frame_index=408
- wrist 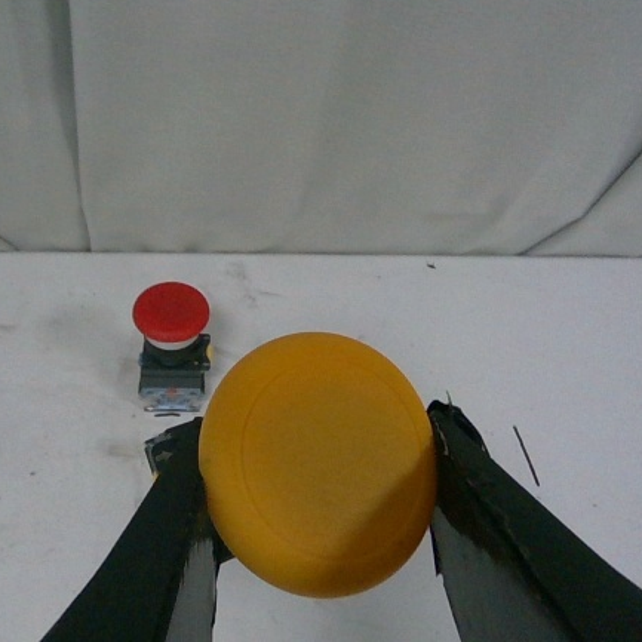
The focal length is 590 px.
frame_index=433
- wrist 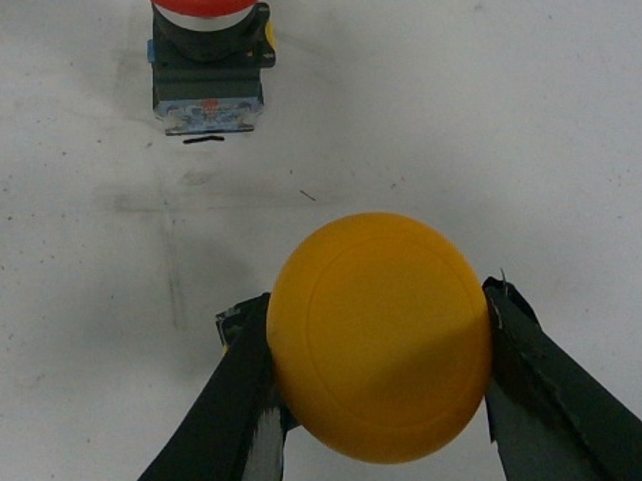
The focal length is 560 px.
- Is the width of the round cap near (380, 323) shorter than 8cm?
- yes
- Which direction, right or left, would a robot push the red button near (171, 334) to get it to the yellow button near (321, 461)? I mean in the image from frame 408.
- right
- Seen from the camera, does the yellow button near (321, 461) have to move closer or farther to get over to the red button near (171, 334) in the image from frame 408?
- farther
